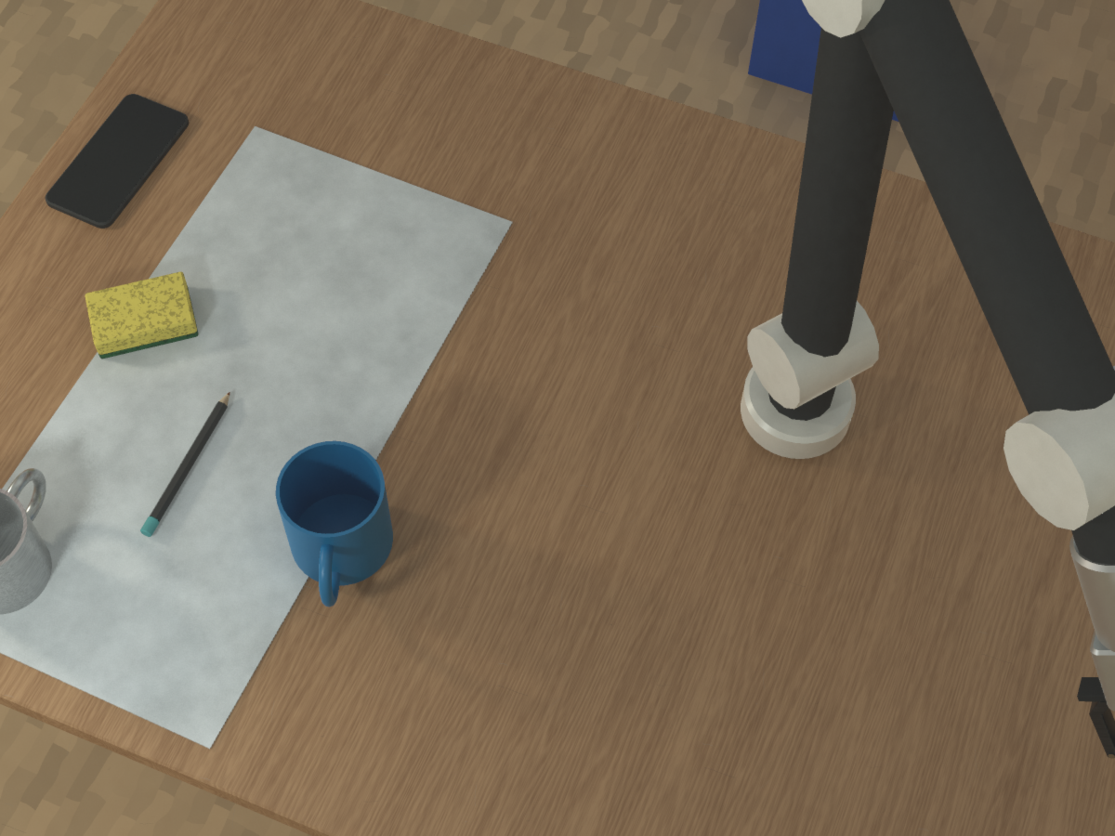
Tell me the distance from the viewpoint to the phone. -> The depth of the phone is 156 cm.
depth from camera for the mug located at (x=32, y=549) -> The z-distance from the camera to the mug located at (x=32, y=549) is 131 cm.
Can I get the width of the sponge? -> In reality, the sponge is 6 cm wide.
